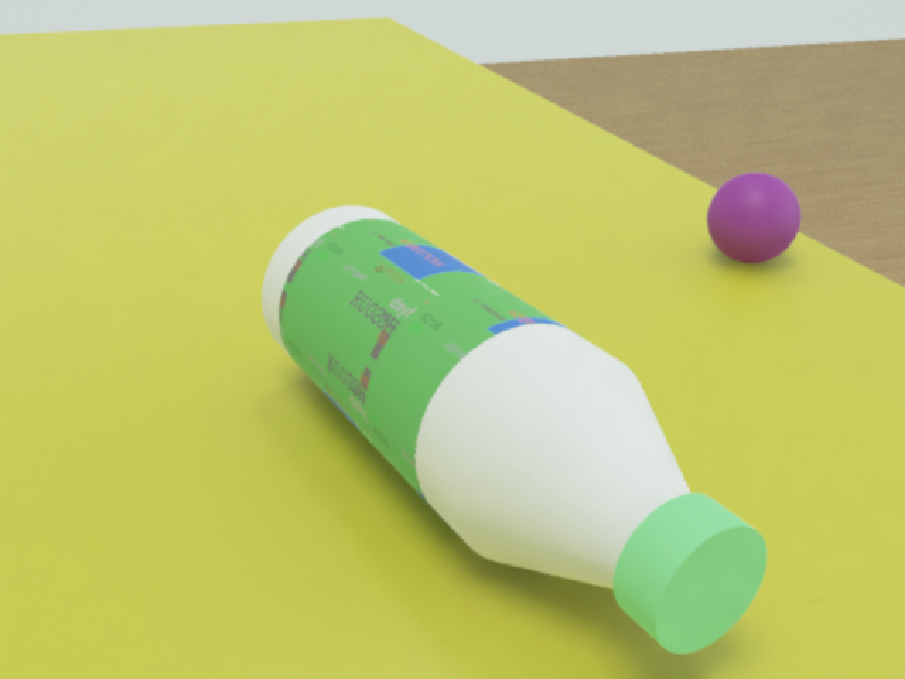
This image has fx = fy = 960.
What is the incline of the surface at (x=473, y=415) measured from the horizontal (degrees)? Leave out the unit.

52

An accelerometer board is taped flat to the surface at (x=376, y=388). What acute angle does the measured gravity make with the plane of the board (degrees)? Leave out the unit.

17

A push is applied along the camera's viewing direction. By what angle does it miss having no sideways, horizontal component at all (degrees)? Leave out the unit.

64

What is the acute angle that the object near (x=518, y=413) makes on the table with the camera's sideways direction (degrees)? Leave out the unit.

60

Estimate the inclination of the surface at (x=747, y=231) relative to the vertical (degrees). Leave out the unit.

1

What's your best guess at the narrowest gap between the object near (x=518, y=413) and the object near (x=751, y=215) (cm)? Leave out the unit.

15

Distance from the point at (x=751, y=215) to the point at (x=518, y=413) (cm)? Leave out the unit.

23

